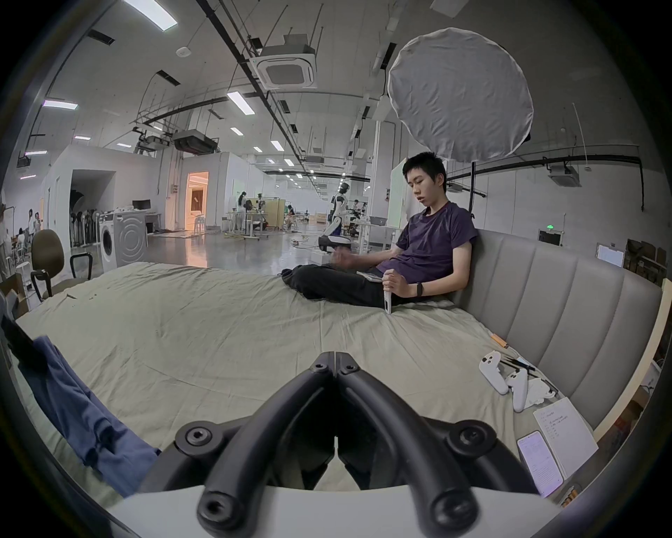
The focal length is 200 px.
1. distance camera the spot at pixel (460, 230)
Measure in centimeters. Digits only.
68.2
2. Report the depth value at the spot at pixel (344, 127). Measure in centimeters. Digits only.
620.5
3. how far away is the spot at pixel (318, 158) from the camera in this shot
Measure in centimeters. Digits only.
694.2
4. Of the two, the spot at pixel (387, 104) and the spot at pixel (351, 312), which one is farther back?
spot at pixel (387, 104)
